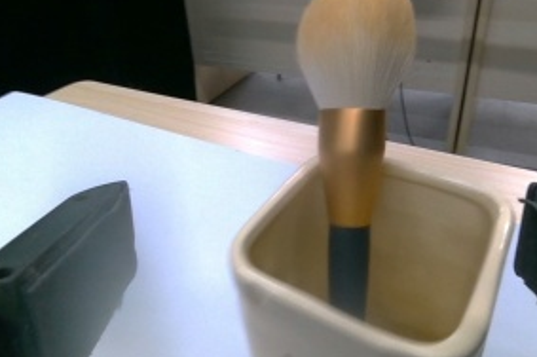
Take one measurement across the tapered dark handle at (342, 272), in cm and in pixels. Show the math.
Physical size ≈ 1.5 cm
Endpoints: (329, 272), (367, 272)
Apparent size = 367 - 329 = 38 px
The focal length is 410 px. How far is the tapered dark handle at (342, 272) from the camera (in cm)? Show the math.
Depth = focal length × physical size / apparent size = 410 × 1.5 / 38 = 16.2 cm
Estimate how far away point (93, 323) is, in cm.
7.6
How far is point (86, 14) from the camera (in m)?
1.315
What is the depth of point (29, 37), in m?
1.215
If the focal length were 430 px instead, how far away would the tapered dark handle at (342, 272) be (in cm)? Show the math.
Depth = focal length × physical size / apparent size = 430 × 1.5 / 38 = 17.0 cm
